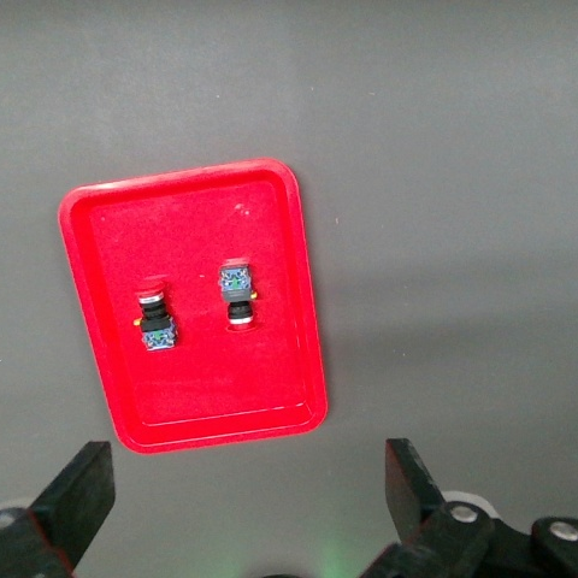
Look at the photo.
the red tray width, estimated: 0.26 m
